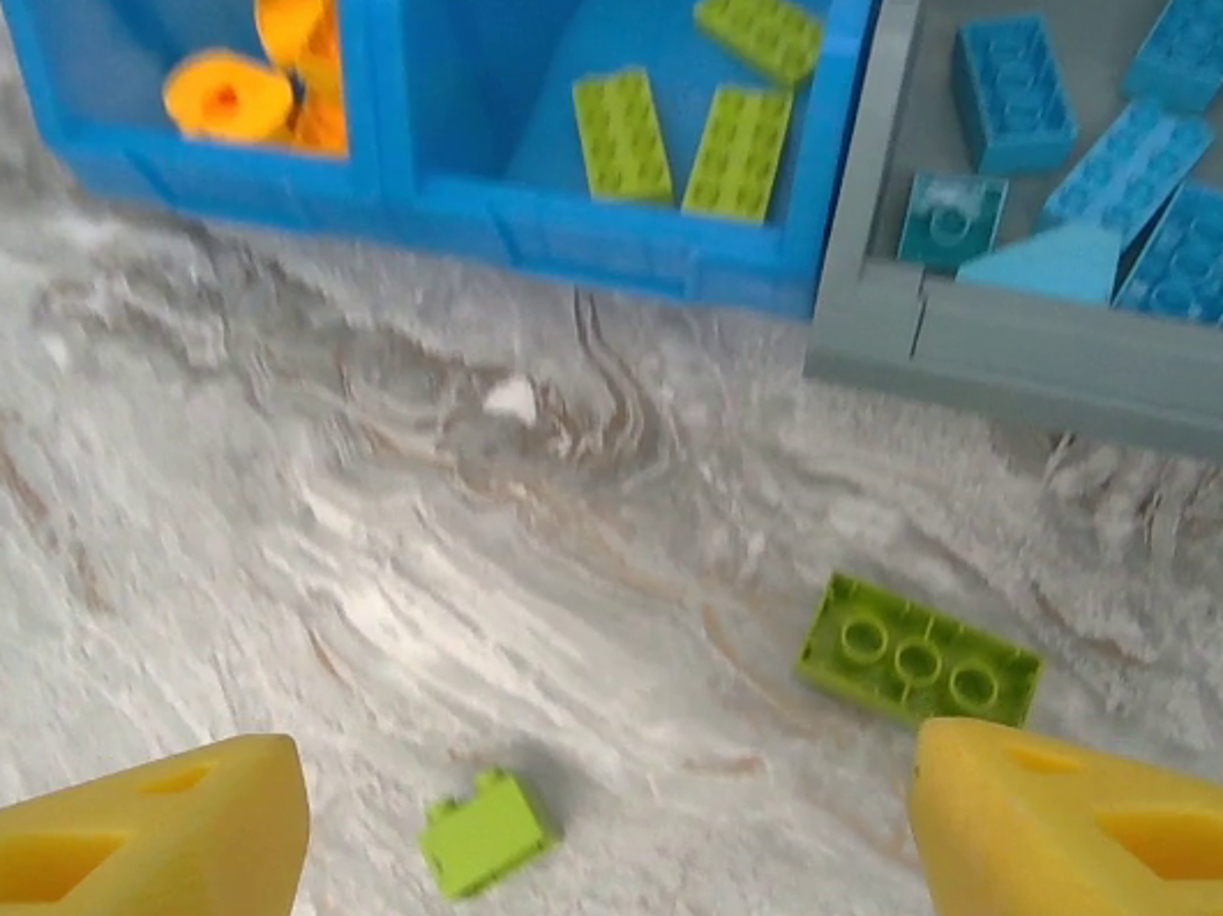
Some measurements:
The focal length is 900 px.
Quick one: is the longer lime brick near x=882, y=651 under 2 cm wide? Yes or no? No
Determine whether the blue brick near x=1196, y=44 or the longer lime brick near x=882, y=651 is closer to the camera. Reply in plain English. In this photo, of the blue brick near x=1196, y=44 and the longer lime brick near x=882, y=651, the one closer to the camera is the longer lime brick.
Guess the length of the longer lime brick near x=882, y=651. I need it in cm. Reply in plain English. In the real world, the longest dimension of the longer lime brick near x=882, y=651 is about 6.2 cm.
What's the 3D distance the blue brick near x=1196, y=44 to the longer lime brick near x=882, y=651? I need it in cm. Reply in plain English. The Euclidean distance from the blue brick near x=1196, y=44 to the longer lime brick near x=882, y=651 measures 26.7 cm.
